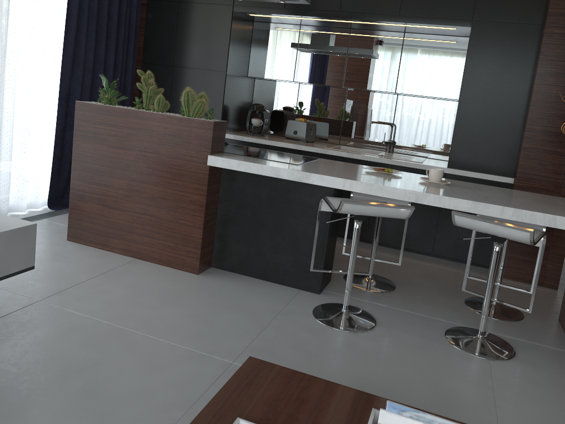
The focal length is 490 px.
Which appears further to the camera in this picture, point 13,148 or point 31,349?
point 13,148

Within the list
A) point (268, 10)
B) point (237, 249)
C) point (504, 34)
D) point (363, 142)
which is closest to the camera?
point (237, 249)

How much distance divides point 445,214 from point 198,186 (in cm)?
210

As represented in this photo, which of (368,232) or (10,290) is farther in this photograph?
(368,232)

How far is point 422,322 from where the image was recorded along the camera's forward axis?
2.84m

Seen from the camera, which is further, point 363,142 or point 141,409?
point 363,142

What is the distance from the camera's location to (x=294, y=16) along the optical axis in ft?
13.7

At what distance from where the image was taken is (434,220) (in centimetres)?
405

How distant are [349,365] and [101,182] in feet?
6.51

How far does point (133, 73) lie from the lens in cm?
476

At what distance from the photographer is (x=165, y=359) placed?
214 cm

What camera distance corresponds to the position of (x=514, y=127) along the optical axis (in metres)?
3.72

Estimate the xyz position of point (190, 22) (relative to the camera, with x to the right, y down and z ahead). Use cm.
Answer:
(-87, -177, 447)

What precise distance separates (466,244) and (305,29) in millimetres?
2454

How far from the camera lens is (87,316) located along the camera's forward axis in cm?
242

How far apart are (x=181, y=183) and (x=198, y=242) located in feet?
1.24

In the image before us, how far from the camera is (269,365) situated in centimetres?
154

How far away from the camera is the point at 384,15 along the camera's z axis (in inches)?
153

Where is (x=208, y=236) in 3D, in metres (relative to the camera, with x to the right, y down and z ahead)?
(-0.47, 0.15, 3.13)

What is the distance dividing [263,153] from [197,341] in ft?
4.75

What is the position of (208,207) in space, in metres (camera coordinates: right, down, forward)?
(-0.46, -0.03, 3.06)

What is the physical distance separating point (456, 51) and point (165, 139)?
2705 millimetres

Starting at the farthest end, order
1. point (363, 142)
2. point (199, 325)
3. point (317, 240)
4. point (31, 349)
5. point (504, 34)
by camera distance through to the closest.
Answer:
point (363, 142), point (504, 34), point (317, 240), point (199, 325), point (31, 349)
